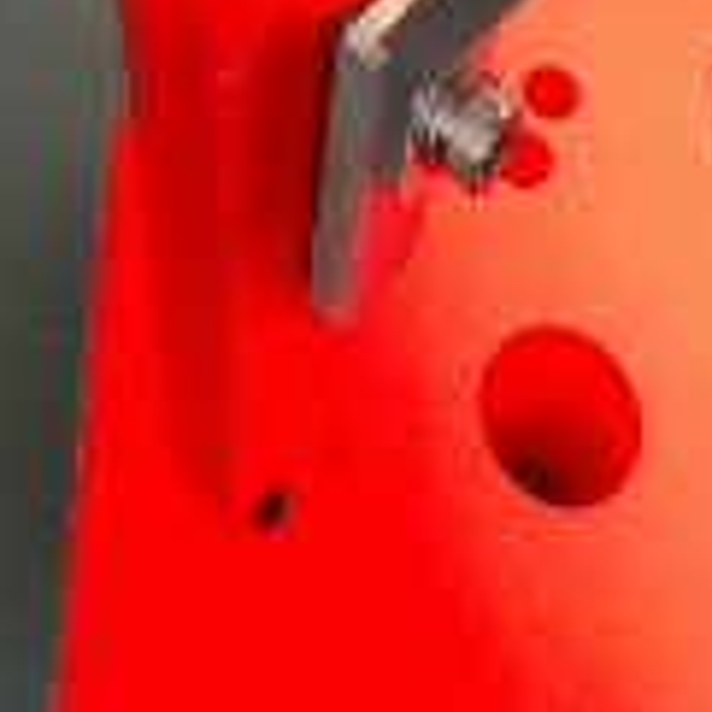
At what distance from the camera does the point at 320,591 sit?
194mm

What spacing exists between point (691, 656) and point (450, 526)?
50mm

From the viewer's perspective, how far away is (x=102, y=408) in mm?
207

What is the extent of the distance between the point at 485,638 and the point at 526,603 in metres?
0.01

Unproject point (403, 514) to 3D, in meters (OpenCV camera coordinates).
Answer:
(0.009, 0.026, 0.202)

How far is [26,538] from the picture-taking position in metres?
0.24

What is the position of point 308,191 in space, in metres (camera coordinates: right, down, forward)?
(-0.007, -0.017, 0.131)

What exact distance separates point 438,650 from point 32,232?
0.560ft

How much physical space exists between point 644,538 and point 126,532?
0.360 feet

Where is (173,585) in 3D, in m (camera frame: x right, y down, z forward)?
(-0.038, 0.036, 0.191)

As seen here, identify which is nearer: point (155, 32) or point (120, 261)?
point (155, 32)

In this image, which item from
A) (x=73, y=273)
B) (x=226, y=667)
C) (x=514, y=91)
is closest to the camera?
(x=226, y=667)

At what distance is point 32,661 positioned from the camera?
0.755 ft

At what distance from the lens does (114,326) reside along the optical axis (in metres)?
0.22

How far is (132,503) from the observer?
0.20 m

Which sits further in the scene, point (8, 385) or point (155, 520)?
point (8, 385)

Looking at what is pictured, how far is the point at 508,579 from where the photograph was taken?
19.9 cm

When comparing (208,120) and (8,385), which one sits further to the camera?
(8,385)

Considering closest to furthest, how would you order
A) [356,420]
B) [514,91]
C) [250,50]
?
[250,50] < [356,420] < [514,91]

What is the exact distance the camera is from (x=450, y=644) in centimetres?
19.2

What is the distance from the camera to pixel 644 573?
20.2cm

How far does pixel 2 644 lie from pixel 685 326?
0.587ft

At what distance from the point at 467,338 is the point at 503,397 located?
0.02m
